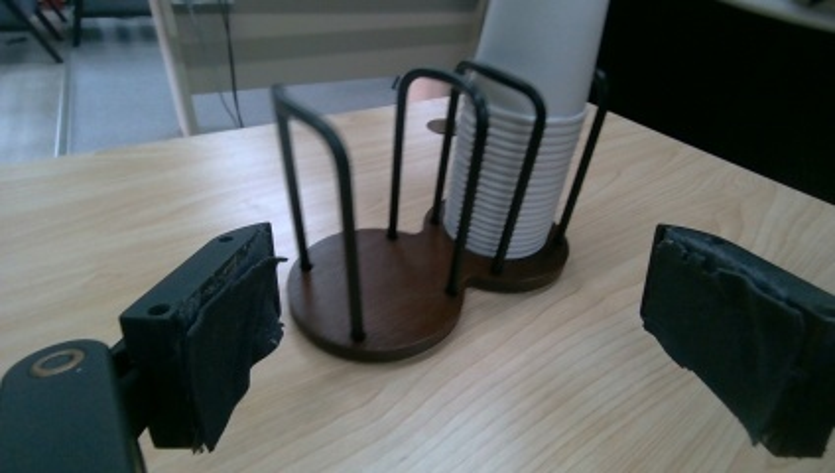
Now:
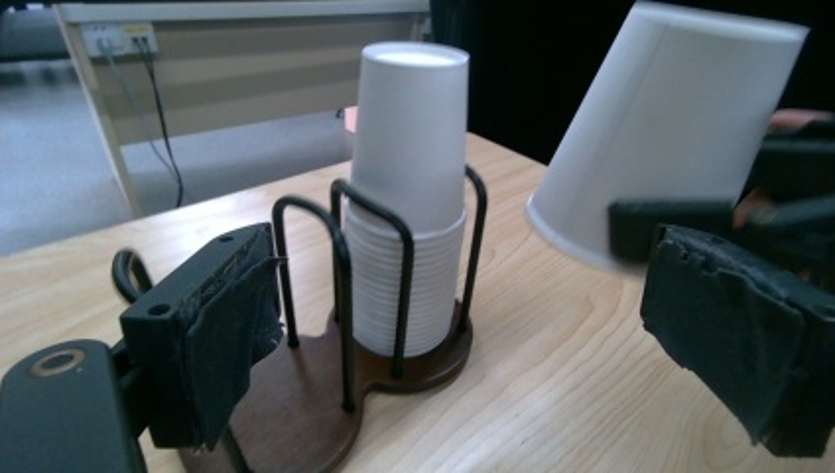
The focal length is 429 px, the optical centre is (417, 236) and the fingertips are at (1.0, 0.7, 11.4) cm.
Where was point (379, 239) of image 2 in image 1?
[503, 121]
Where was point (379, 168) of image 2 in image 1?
[512, 42]
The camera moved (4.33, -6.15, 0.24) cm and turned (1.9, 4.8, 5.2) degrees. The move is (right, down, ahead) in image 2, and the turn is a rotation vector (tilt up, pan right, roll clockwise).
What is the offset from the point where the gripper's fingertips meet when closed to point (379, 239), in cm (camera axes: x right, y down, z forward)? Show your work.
Same point in image 1: (503, 121)
Lens distortion: small
Corrected for the turn = (503, 121) rotated by (-1.9, -4.8, -5.2) degrees = (456, 132)
Disparity in y = 132 - 239 = -107 px
Pixels from centre = 132 - 236 = -104 px
Depth = (focal length * move down - pixels from centre * move ahead) / disparity = (429 * (-6.15) - (-104) * 0.24) / (-107) = (-2638.35 - (-24.96)) / (-107) = -2613.39 / (-107) = 24.4 cm
Right of the camera = (x - centre x) * depth / focal length = (379 - 417) * 24.4 / 429 = -2.2 cm
Down from the camera = (y - centre y) * depth / focal length = (239 - 236) * 24.4 / 429 = 0.2 cm
From the fingertips = (right, down, depth) - fingertips = (-2.2, 0.2, 24.4) - (1.0, 0.7, 11.4) = (-3.2, -0.5, 13.0) cm
Between the fingers? no
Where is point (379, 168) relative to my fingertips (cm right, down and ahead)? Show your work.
Same point in image 1: (512, 42)
Lens distortion: small
Corrected for the turn = (512, 42) rotated by (-1.9, -4.8, -5.2) degrees = (457, 55)
Disparity in y = 55 - 168 = -113 px
Pixels from centre = 55 - 236 = -181 px
Depth = (focal length * move down - pixels from centre * move ahead) / disparity = (429 * (-6.15) - (-181) * 0.24) / (-113) = (-2638.35 - (-43.44)) / (-113) = -2594.91 / (-113) = 23.0 cm
Right of the camera = (x - centre x) * depth / focal length = (379 - 417) * 23.0 / 429 = -2.0 cm
Down from the camera = (y - centre y) * depth / focal length = (168 - 236) * 23.0 / 429 = -3.6 cm
From the fingertips = (right, down, depth) - fingertips = (-2.0, -3.6, 23.0) - (1.0, 0.7, 11.4) = (-3.0, -4.3, 11.6) cm
Between the fingers? no
